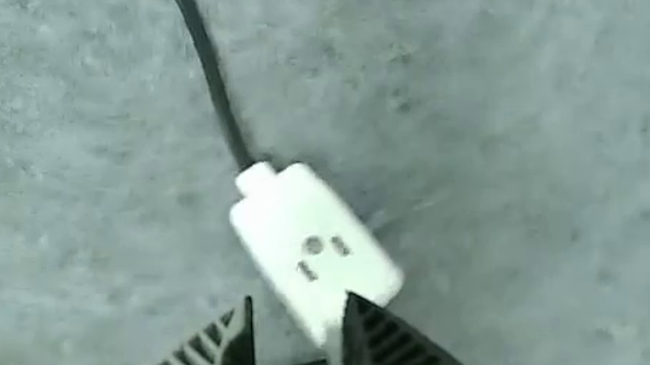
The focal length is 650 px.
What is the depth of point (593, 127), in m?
0.173
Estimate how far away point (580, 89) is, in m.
0.172
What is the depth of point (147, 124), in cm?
18.7
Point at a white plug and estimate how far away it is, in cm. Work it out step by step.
Pixel: (312, 248)
Opposite edges: (267, 279), (351, 211)
Span in pixels = √((351 − 267)² + (279 − 211)²) = 108 px
True span ≈ 2.8 cm
Distance = focal length × true span / span in pixels = 650 × 2.8 / 108 = 16.9 cm
